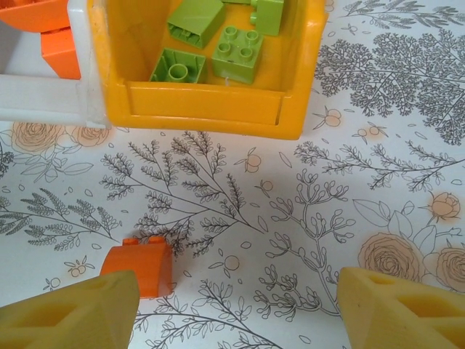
the white container @ (34, 96) approach depth from the jaw tips ... 4.2 inches
fingers to the orange-yellow bin @ (129, 28) forward along the gripper's axis ... 4.8 inches
TCP lateral offset to the orange lego @ (149, 259) ... left 1.8 inches
tool tip to the orange lego @ (149, 259) along axis ... 1.9 inches
